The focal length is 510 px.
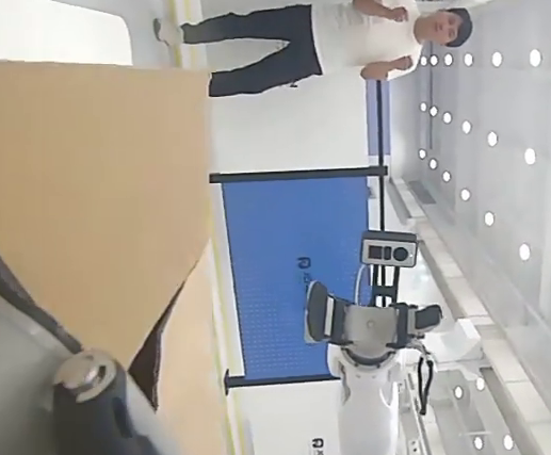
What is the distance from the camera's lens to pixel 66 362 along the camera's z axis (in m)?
0.093

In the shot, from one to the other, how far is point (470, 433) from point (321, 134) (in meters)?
3.721

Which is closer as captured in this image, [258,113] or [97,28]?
[97,28]

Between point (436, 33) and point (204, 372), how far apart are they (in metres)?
2.352

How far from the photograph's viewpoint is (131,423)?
0.280 ft

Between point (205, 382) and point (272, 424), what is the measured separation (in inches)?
140.90

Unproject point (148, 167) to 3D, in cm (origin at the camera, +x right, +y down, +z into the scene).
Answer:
(-5.0, -2.4, 22.0)

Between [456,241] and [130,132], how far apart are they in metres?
6.628

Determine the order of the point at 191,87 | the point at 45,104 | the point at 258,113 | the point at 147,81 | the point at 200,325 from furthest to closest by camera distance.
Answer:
the point at 258,113 > the point at 200,325 > the point at 191,87 > the point at 147,81 > the point at 45,104

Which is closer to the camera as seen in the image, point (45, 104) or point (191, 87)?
point (45, 104)

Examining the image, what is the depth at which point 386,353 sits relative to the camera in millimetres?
563

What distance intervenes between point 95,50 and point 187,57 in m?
2.458

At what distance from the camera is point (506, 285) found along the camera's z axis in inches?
227.52

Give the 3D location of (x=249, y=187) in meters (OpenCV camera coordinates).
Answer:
(-0.147, -0.242, 3.166)

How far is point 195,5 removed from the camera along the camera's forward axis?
287.3 cm

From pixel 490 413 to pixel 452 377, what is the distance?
56.0cm

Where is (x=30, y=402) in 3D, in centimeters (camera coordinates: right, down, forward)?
(-4.0, 2.9, 9.2)

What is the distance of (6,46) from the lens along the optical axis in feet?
1.415

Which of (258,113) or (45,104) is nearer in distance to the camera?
(45,104)

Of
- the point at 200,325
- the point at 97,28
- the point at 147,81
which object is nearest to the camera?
the point at 147,81

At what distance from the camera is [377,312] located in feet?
1.746

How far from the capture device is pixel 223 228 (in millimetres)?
3278

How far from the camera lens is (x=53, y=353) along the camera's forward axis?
9.5 centimetres
